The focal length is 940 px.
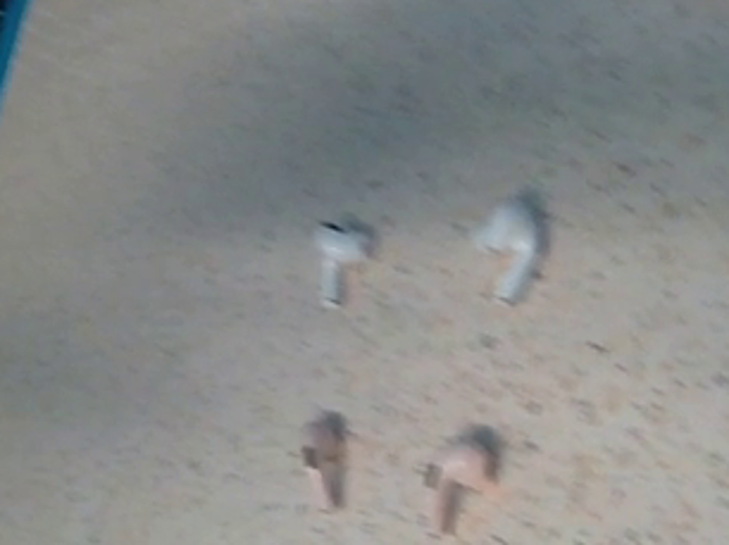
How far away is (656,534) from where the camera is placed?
0.25 meters

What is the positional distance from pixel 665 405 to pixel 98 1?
1.660 feet

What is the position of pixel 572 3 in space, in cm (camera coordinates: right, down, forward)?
(6.9, -8.9, 32.5)

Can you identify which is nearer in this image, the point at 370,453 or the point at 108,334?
the point at 370,453

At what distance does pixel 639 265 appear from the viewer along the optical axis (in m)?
0.28

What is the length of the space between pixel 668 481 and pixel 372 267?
142mm

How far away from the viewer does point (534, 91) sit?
0.32 m

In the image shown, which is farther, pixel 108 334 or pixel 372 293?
pixel 108 334

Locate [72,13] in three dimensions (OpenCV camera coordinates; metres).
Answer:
(-0.208, -0.185, 0.656)

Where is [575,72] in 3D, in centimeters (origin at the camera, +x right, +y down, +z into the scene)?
(6.7, -6.4, 31.4)

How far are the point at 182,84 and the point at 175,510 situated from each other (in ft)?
0.77

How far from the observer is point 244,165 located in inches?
17.23

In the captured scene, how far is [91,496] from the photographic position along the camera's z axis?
17.53 inches

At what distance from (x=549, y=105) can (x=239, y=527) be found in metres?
0.20

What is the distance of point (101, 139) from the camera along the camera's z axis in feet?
1.84

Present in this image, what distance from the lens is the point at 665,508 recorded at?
24.7 centimetres

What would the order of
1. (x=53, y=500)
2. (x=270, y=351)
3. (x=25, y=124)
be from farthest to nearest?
(x=25, y=124), (x=53, y=500), (x=270, y=351)

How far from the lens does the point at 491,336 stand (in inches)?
11.95

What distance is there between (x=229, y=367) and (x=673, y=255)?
0.20 metres

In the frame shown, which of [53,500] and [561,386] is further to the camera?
[53,500]

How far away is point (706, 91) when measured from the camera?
0.913 feet

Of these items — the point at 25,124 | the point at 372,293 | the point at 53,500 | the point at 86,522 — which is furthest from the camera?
the point at 25,124

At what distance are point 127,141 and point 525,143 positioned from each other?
0.940ft
